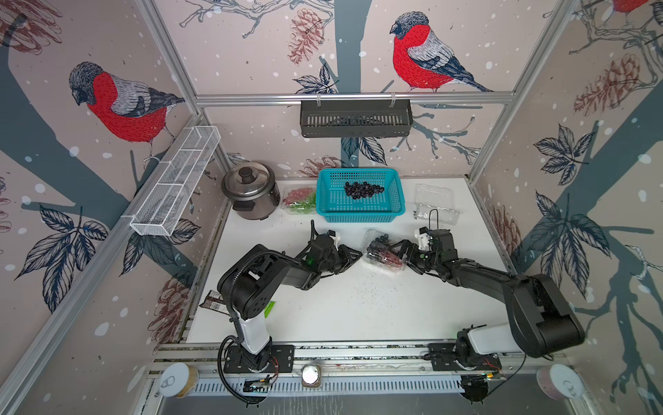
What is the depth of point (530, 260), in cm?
87.9
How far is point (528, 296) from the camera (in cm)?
45.8
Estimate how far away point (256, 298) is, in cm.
47.3
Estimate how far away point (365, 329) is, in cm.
81.3
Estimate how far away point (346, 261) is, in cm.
81.8
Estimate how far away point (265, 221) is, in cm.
108.3
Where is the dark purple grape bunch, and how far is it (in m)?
(356, 190), 1.146 m
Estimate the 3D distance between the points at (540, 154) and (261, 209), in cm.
103.9
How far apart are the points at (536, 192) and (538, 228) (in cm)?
11.9
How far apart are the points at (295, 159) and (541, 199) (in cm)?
97.0
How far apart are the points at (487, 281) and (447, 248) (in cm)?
17.7
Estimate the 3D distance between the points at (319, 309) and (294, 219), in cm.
40.0
